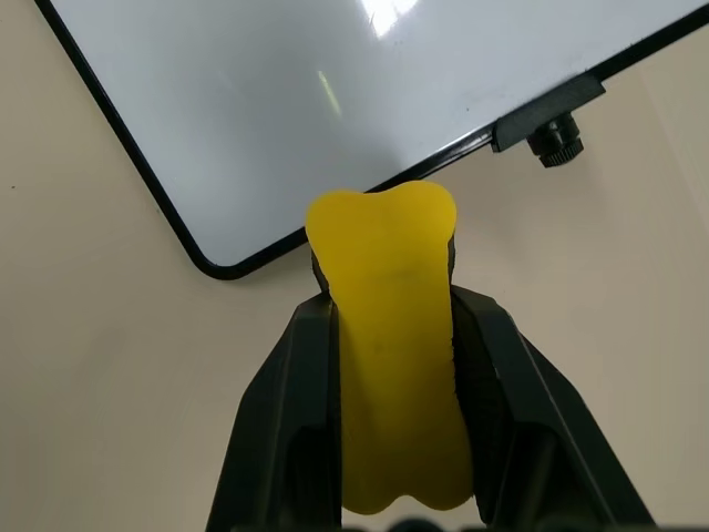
From the lens, the yellow eraser at <392, 355> is about 81 millimetres away.
Measured point to point, the yellow eraser at <392, 355> and the spot at pixel <438, 364> are 8 millimetres apart.
Checking the spot at pixel <466, 442> against the spot at pixel <447, 45>, the farther from the camera turns out to be the spot at pixel <447, 45>.
The spot at pixel <291, 30> appears at a camera distance of 128 millimetres.
From the look of it, the spot at pixel <279, 132> is 135 millimetres from the camera.
In this image, the depth of the spot at pixel <482, 375> is roughly 71 millimetres.
